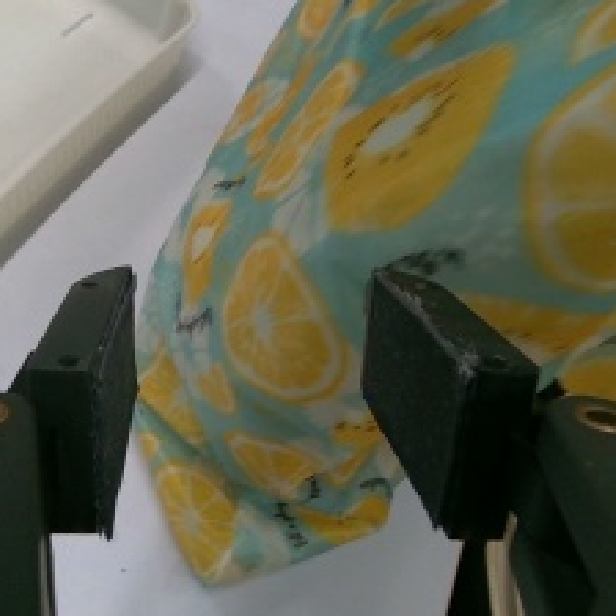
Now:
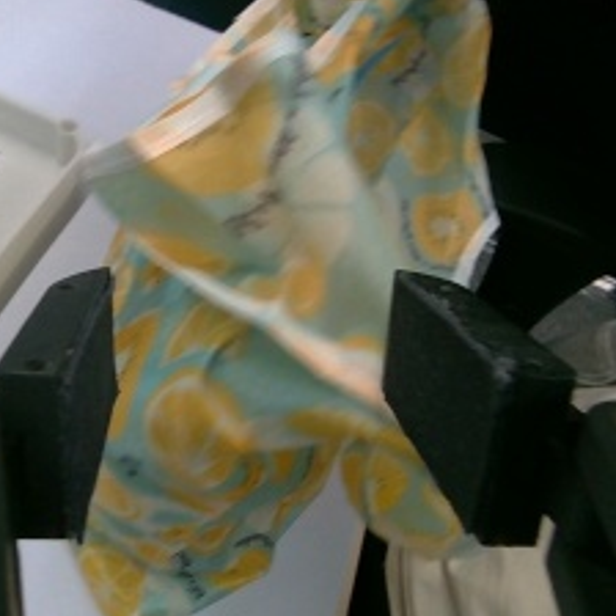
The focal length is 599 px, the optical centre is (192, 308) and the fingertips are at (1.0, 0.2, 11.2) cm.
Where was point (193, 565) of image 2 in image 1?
[317, 498]
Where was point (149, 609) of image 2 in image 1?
[243, 550]
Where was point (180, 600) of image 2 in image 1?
[278, 546]
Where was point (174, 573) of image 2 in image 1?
[272, 513]
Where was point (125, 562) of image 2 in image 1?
[213, 489]
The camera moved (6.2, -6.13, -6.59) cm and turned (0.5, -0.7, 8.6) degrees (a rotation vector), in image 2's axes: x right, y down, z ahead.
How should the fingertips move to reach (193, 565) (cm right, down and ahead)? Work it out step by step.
Same point in image 1: (317, 498)
Lens distortion: small
Corrected for the turn = (317, 498) rotated by (-0.5, 0.7, -8.6) degrees = (353, 483)
Parallax in x = 353 − 193 = 160 px
Pixels from centre = 353 − 192 = 161 px
Depth = (focal length × move right − pixels from centre × move ahead) / parallax = (599 × 6.2 − 161 × (-6.59)) / 160 = (3713.8 − (-1060.99)) / 160 = 4774.79 / 160 = 29.8 cm
Right of the camera = (x − centre x) × depth / focal length = (193 − 192) × 29.8 / 599 = 0.0 cm
Down from the camera = (y − centre y) × depth / focal length = (565 − 308) × 29.8 / 599 = 12.8 cm
From the fingertips = (right, down, depth) − fingertips = (0.0, 12.8, 29.8) − (1.0, 0.2, 11.2) = (-1.0, 12.6, 18.6) cm
Between the fingers? no
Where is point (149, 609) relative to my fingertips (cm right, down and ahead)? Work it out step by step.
Same point in image 1: (243, 550)
Lens distortion: small
Corrected for the turn = (243, 550) rotated by (-0.5, 0.7, -8.6) degrees = (287, 545)
Parallax in x = 287 − 149 = 138 px
Pixels from centre = 287 − 192 = 95 px
Depth = (focal length × move right − pixels from centre × move ahead) / parallax = (599 × 6.2 − 95 × (-6.59)) / 138 = (3713.8 − (-626.05)) / 138 = 4339.85 / 138 = 31.4 cm
Right of the camera = (x − centre x) × depth / focal length = (149 − 192) × 31.4 / 599 = -2.3 cm
Down from the camera = (y − centre y) × depth / focal length = (609 − 308) × 31.4 / 599 = 15.8 cm
From the fingertips = (right, down, depth) − fingertips = (-2.3, 15.8, 31.4) − (1.0, 0.2, 11.2) = (-3.3, 15.6, 20.2) cm
Between the fingers? no
